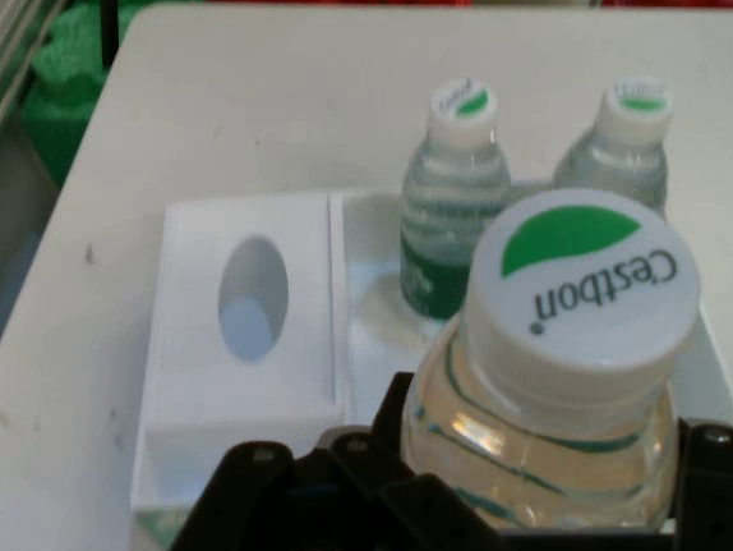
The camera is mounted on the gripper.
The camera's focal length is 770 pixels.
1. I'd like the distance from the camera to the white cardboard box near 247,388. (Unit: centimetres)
40.0
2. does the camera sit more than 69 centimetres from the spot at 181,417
No.
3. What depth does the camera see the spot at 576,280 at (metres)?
0.119
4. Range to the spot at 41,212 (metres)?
0.886
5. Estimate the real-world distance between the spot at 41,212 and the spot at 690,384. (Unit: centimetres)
72.5
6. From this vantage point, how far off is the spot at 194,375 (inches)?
16.0
